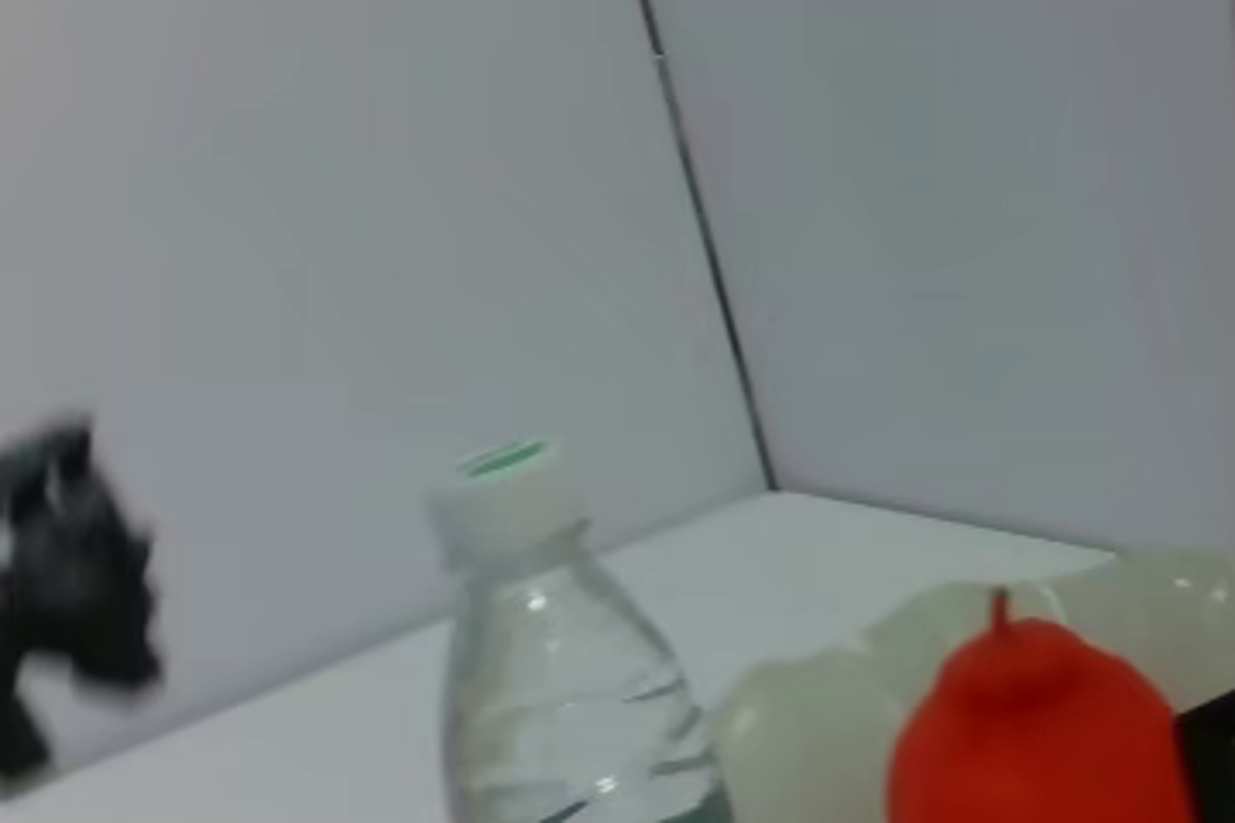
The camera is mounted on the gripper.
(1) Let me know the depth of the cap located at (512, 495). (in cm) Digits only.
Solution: 42.6
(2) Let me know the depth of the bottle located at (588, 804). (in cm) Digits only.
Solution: 42.8
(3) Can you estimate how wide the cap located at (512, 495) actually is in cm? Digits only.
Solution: 2.9
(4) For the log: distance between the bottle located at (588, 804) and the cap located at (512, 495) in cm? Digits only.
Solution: 6.5
